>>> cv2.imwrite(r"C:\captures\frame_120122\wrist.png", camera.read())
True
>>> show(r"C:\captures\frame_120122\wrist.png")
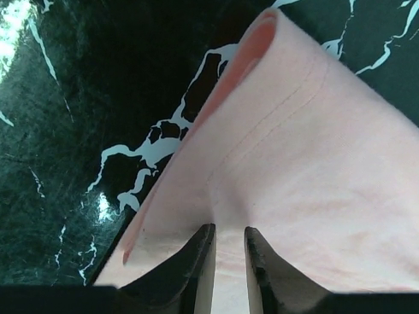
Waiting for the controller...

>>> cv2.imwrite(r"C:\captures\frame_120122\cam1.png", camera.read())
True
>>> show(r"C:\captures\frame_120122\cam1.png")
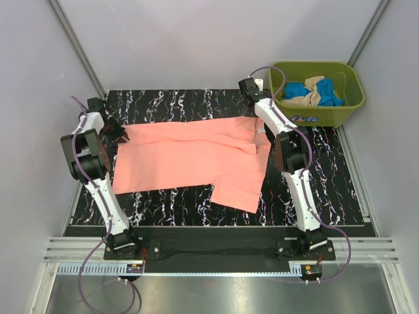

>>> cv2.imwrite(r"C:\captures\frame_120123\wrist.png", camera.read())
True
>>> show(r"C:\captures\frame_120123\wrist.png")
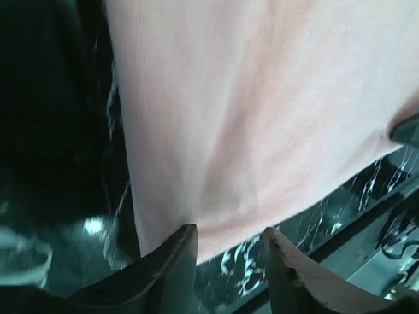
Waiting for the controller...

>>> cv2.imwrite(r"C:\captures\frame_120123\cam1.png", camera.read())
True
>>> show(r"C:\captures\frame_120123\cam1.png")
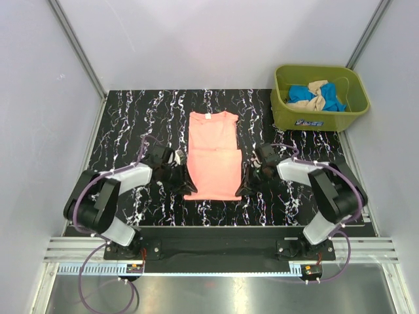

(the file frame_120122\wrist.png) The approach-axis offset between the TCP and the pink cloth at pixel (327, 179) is 0.023 metres.
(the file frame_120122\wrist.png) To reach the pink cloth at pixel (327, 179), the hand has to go right.
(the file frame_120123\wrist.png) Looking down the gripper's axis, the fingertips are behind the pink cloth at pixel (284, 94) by 0.046 metres.
